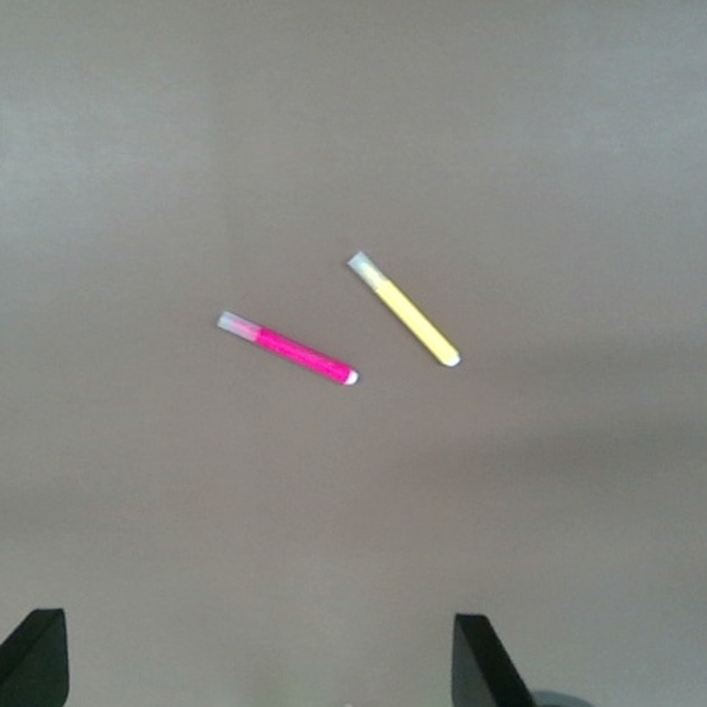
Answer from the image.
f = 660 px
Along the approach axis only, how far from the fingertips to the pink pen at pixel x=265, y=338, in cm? Approximately 43.5 cm
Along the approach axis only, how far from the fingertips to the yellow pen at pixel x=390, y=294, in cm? Approximately 42.8 cm
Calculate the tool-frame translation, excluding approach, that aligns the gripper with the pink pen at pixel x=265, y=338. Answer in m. Left by 0.025 m, up by 0.057 m
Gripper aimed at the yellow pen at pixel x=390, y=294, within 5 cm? No
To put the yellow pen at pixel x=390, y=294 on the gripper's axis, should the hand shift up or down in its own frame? Up
